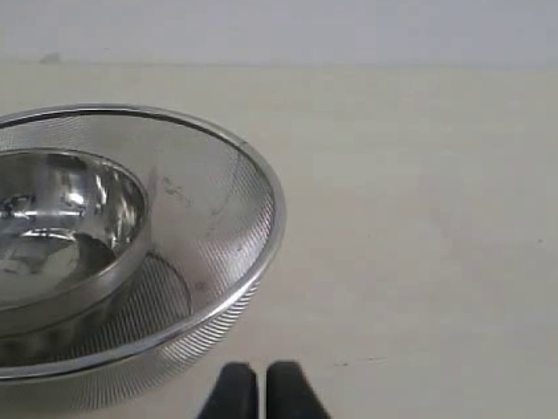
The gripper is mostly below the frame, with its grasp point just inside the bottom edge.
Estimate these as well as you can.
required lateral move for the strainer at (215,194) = left
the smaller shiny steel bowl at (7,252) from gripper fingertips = 24.4 cm
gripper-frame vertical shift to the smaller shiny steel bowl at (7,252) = down: 5.0 cm
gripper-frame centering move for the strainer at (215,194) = left: 2.7 cm; down: 3.3 cm
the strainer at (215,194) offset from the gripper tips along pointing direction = 24.4 cm
